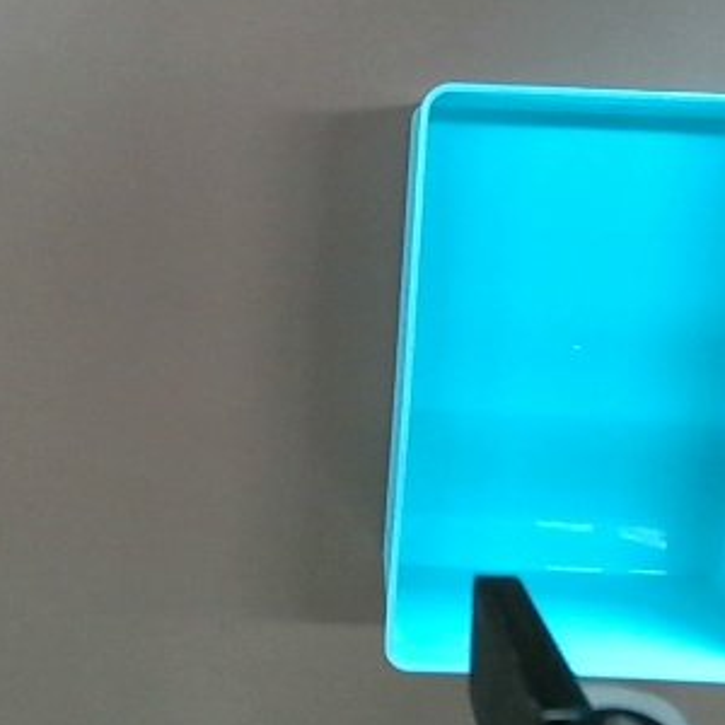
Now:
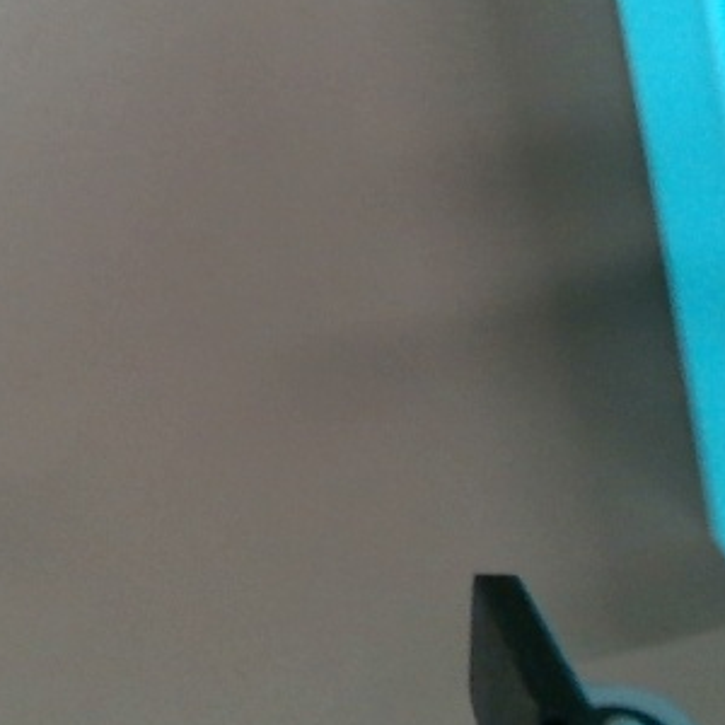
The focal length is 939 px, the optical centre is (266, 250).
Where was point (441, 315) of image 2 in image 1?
[233, 339]
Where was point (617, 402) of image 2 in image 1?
[337, 437]
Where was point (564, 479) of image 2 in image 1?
[286, 480]
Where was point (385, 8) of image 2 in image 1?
[253, 124]
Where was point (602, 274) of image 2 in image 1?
[350, 345]
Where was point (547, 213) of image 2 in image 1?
[323, 292]
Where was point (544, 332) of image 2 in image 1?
[300, 372]
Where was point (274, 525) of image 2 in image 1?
[78, 450]
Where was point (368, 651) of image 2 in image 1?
[117, 563]
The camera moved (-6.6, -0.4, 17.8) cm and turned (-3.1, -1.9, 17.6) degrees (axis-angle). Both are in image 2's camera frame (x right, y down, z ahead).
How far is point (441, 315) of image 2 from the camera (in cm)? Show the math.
Same point in image 1: (233, 339)
Lens distortion: small
With the camera's turn undone = (233, 339) rotated by (3.1, 1.9, -17.6) degrees = (284, 290)
Disparity in x = 284 - 441 = -157 px
Pixels from centre = 284 - 266 = 18 px
Depth = (focal length * move right - pixels from centre * move ahead) / disparity = (939 * (-6.6) - 18 * 17.8) / (-157) = (-6197.4 - 320.4) / (-157) = -6517.8 / (-157) = 41.5 cm
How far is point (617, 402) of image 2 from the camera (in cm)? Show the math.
Same point in image 1: (337, 437)
Lens distortion: small
With the camera's turn undone = (337, 437) rotated by (3.1, 1.9, -17.6) degrees = (413, 351)
Disparity in x = 413 - 617 = -204 px
Pixels from centre = 413 - 266 = 147 px
Depth = (focal length * move right - pixels from centre * move ahead) / disparity = (939 * (-6.6) - 147 * 17.8) / (-204) = (-6197.4 - 2616.6) / (-204) = -8814 / (-204) = 43.2 cm
